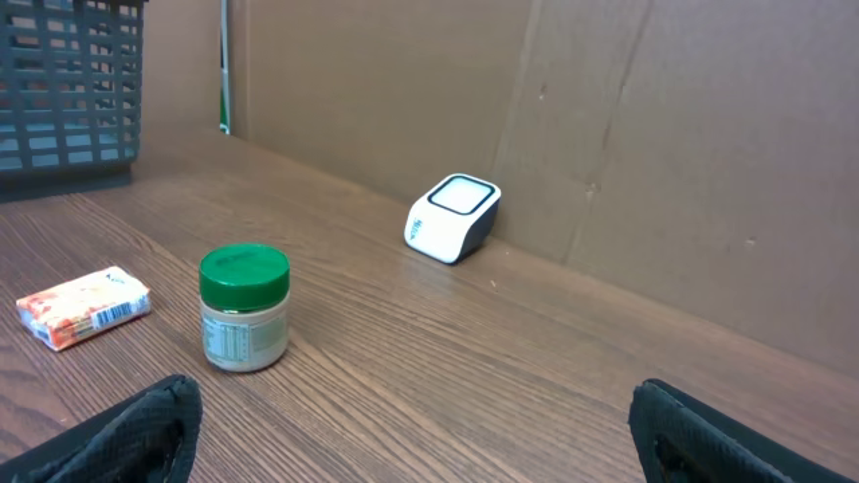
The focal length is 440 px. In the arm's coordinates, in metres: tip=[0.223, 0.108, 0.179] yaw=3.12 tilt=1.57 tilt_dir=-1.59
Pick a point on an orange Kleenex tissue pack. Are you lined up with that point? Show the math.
Orange Kleenex tissue pack: pixel (94, 302)
Spot straight below the gripper: below the picture
Offset right in the picture ≈ -0.250 m
Offset up in the picture ≈ 0.229 m
Picture right, in the arm's axes = (cos(yaw), sin(yaw)) = (cos(3.12), sin(3.12)) = (-1.000, 0.022)
Picture up, in the arm's axes = (-sin(yaw), cos(yaw)) = (-0.022, -1.000)
Move = offset right * picture right + offset up * picture up = -0.250 * (-1.000, 0.022) + 0.229 * (-0.022, -1.000) = (0.245, -0.235) m
New position = tip + move = (0.223, 0.108) + (0.245, -0.235) = (0.468, -0.127) m
Length of the move = sqrt(0.245^2 + (-0.235)^2) = 0.339 m
Lined up (within 0.02 m)? 0.339 >= 0.02, so no
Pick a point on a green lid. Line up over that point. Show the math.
Green lid: pixel (243, 269)
Spot straight below the gripper: below the picture
Offset right in the picture ≈ -0.123 m
Offset up in the picture ≈ 0.217 m
Picture right, in the arm's axes = (cos(yaw), sin(yaw)) = (cos(3.12), sin(3.12)) = (-1.000, 0.022)
Picture up, in the arm's axes = (-sin(yaw), cos(yaw)) = (-0.022, -1.000)
Move = offset right * picture right + offset up * picture up = -0.123 * (-1.000, 0.022) + 0.217 * (-0.022, -1.000) = (0.118, -0.220) m
New position = tip + move = (0.223, 0.108) + (0.118, -0.220) = (0.341, -0.112) m
Length of the move = sqrt(0.118^2 + (-0.220)^2) = 0.250 m
Already lined up (within 0.02 m)? 0.250 >= 0.02, so no
